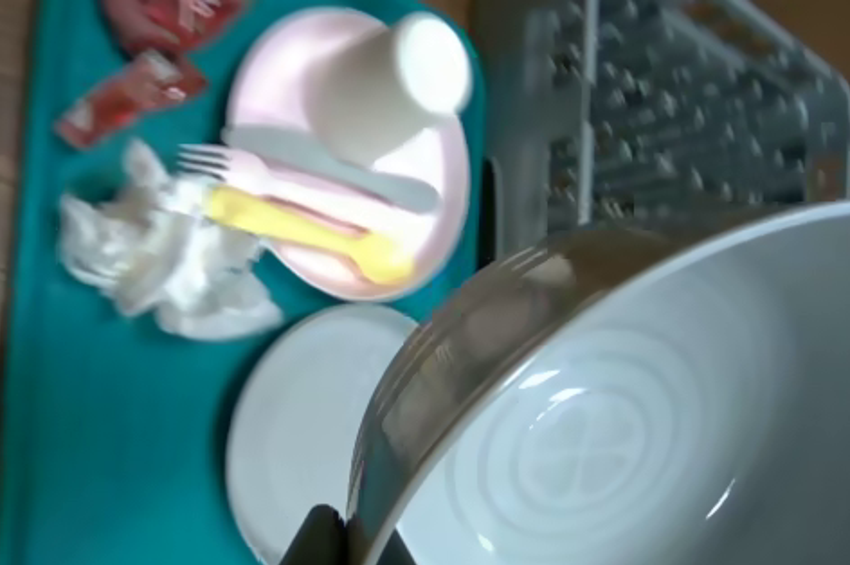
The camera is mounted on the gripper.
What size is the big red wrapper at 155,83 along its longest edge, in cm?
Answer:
I make the big red wrapper at 155,83 about 7.9 cm.
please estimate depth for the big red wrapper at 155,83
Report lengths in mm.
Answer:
I'd say 304 mm.
